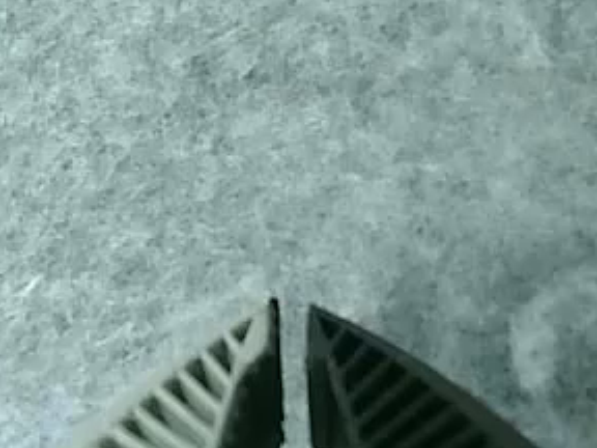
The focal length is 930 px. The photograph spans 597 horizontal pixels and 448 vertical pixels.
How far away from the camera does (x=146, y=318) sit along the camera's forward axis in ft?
0.522

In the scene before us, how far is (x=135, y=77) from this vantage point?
166 mm

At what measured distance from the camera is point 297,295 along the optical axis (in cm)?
15.2

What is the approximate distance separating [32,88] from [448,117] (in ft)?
0.250

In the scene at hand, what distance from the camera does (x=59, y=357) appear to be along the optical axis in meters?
0.163

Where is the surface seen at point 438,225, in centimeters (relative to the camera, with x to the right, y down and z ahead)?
(2.2, 0.0, 14.6)

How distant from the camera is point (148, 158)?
16.3cm

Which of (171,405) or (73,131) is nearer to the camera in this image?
(171,405)

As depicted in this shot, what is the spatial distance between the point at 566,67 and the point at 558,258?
1.18 inches

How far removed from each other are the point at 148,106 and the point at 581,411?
88mm

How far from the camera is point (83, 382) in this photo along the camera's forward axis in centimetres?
16.1

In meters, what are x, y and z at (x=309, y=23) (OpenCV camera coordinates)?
(0.002, -0.034, 0.157)

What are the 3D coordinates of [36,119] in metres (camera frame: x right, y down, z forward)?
(-0.047, -0.019, 0.171)

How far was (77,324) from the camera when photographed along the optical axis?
0.534 feet

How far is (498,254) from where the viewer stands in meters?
0.142

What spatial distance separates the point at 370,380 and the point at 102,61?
0.086 meters

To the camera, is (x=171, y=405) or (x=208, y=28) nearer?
(x=171, y=405)

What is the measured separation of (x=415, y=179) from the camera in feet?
0.486

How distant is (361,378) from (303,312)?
37mm
